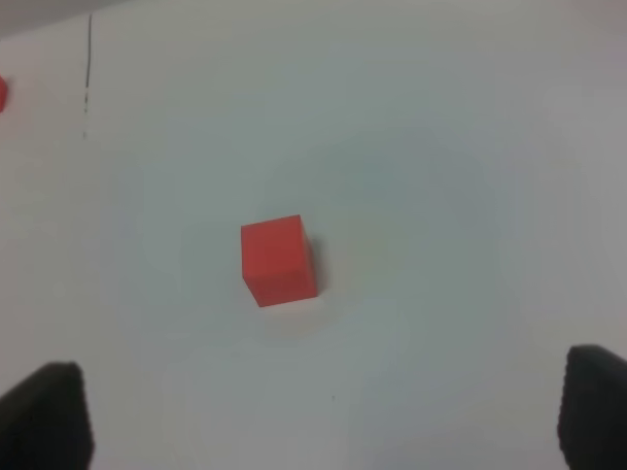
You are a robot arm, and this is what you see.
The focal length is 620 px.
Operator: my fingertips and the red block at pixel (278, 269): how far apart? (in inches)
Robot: It measures 11 inches.
